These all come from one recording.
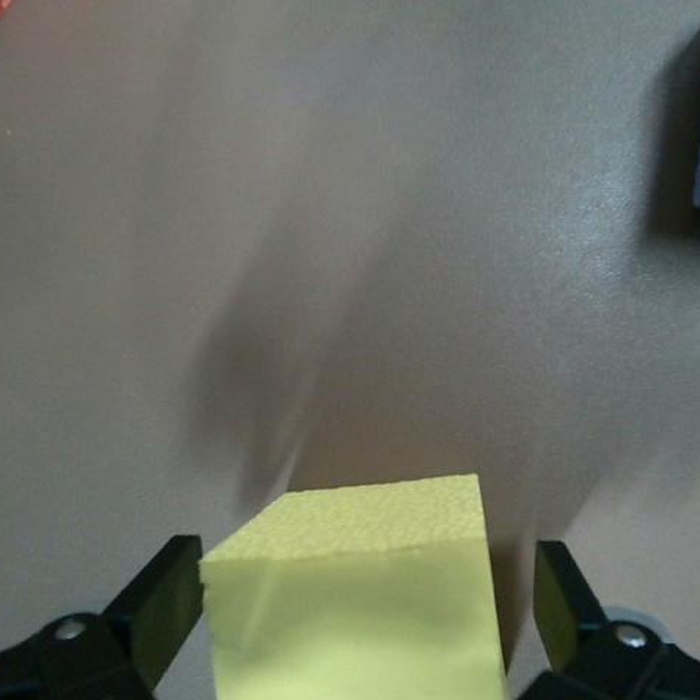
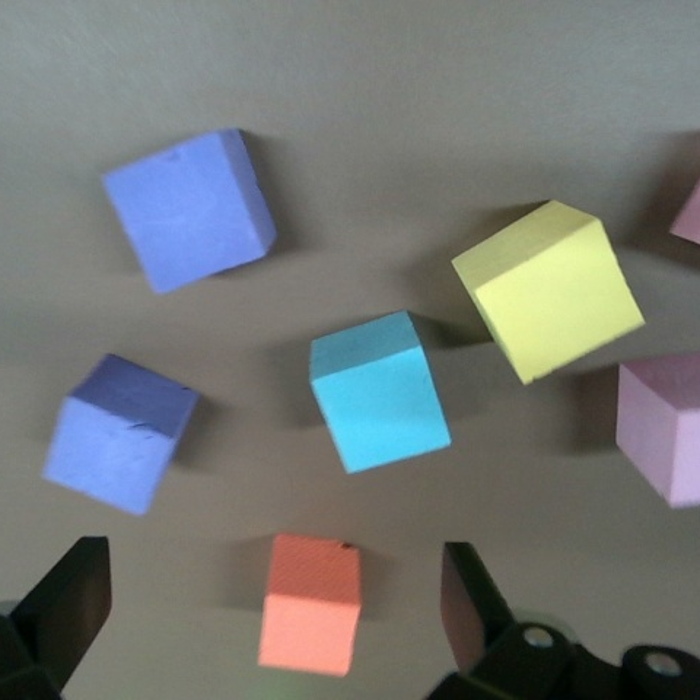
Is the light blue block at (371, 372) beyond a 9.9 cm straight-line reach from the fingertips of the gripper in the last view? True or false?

true

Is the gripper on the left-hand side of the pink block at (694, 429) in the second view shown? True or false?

true

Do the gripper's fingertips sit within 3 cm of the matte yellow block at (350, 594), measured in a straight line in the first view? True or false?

false

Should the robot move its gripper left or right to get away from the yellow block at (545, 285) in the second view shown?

left

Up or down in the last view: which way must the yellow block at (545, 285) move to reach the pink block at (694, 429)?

down

